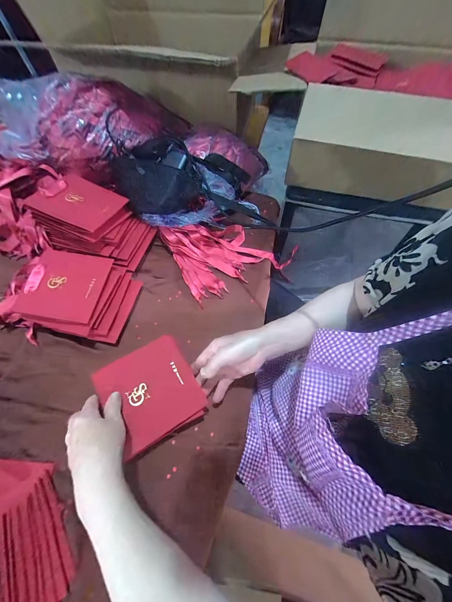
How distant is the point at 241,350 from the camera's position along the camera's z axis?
0.337m

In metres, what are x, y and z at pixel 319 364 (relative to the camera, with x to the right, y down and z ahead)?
(0.132, 0.089, 0.313)

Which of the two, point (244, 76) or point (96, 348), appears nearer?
point (96, 348)

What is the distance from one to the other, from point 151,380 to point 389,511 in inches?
12.54

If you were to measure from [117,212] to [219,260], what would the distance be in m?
0.252

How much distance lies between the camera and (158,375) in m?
0.372

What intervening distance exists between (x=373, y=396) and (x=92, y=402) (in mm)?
374

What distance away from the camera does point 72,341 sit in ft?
1.427

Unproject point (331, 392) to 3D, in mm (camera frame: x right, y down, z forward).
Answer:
(140, 122, 296)

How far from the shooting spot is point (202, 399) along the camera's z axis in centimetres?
36.9

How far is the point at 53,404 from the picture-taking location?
0.383m

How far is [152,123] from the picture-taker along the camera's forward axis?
613 millimetres

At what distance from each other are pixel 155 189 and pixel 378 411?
589 mm

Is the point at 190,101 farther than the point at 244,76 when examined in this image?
Yes

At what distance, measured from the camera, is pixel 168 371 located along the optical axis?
37.7 centimetres

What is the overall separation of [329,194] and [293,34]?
128.9 centimetres

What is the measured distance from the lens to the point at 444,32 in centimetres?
66.0

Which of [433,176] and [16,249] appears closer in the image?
[16,249]

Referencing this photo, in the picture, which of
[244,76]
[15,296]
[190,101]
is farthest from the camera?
[190,101]

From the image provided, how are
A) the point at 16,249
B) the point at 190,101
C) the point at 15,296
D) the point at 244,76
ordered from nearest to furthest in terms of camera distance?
the point at 15,296 → the point at 16,249 → the point at 244,76 → the point at 190,101

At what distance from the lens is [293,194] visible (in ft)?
2.373

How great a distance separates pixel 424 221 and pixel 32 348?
107.5 centimetres

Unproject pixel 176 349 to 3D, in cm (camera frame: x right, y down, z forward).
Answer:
(-8.8, 8.7, 39.7)
